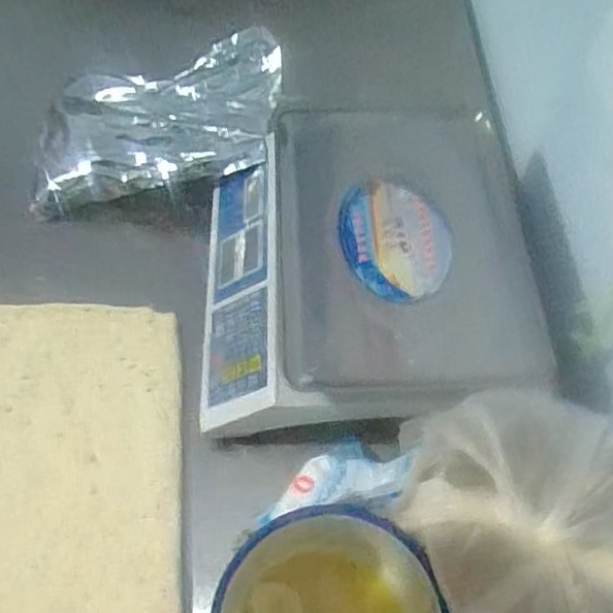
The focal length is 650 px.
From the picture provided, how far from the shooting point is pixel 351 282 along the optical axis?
2.025 feet

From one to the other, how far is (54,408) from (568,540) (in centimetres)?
47.9

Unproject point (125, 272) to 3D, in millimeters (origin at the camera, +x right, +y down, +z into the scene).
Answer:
(-234, -43, 845)

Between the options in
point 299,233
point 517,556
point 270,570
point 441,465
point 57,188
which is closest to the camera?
point 517,556

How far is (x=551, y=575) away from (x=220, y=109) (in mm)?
610

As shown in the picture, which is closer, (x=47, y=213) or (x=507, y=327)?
(x=507, y=327)

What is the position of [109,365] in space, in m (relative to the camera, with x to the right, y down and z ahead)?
(-0.202, 0.061, 0.673)

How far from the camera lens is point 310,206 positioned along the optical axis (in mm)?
681

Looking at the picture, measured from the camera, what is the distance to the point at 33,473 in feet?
2.04

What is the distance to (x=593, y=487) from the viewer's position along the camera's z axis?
0.47 metres

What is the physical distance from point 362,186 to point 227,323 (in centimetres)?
20.1

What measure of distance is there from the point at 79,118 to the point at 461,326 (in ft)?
1.75

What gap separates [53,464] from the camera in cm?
62.4

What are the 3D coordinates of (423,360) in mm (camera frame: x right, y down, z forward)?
(102, 47, 569)

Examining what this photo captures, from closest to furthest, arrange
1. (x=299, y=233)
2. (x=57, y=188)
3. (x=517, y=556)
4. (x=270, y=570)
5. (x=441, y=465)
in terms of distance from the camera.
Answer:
(x=517, y=556) < (x=441, y=465) < (x=270, y=570) < (x=299, y=233) < (x=57, y=188)

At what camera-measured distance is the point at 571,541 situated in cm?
44.5

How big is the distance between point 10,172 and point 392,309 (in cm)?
51.5

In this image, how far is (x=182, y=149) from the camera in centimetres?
77.3

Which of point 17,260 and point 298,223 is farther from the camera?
point 17,260

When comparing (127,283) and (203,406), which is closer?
(203,406)

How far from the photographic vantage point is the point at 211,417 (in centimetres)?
61.5

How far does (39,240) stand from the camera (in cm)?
83.3

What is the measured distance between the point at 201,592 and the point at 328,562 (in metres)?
0.11
